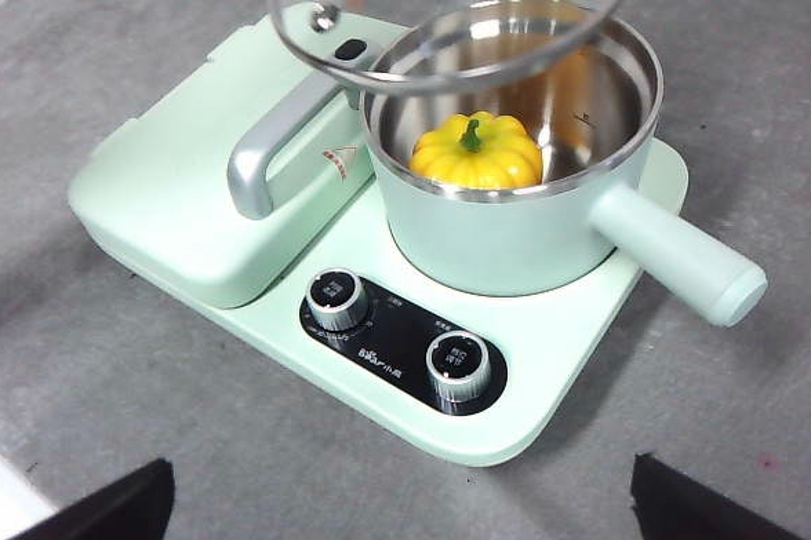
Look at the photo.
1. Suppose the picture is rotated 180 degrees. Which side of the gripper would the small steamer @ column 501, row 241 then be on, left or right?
left
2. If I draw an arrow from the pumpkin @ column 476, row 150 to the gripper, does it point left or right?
left
